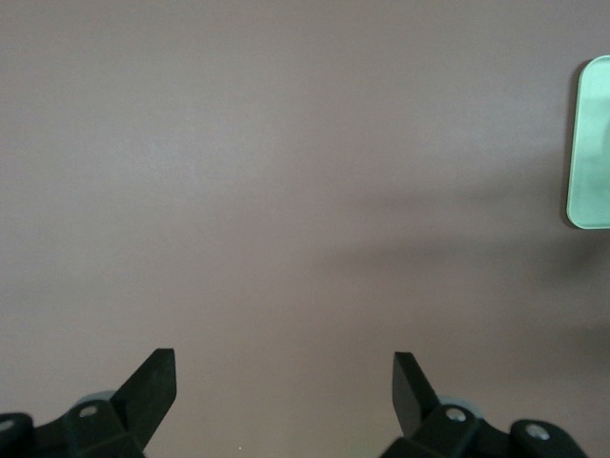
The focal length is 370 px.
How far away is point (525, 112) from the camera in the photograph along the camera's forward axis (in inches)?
22.77

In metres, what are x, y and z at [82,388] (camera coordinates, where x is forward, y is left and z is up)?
(0.636, 0.392, -0.270)

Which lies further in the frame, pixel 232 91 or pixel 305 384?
pixel 305 384

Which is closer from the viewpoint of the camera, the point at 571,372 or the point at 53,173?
the point at 53,173

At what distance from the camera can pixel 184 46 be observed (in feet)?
1.817

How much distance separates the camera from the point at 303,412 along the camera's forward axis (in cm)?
65.0

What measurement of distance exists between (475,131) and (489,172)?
2.75 inches

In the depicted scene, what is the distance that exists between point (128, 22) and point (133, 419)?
0.608 meters

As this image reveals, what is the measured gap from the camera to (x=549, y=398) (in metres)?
0.654

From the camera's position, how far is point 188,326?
622mm

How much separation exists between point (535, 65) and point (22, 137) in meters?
0.805

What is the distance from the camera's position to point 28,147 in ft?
1.876

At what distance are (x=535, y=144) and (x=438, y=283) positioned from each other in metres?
0.271

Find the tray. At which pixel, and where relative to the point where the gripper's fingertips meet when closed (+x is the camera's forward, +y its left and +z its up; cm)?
(593, 143), offset (42.1, -46.6, 20.5)

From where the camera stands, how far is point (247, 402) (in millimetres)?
645

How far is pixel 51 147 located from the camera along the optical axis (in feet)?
1.878

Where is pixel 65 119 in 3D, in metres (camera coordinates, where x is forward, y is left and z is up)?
(0.567, 0.376, 0.175)
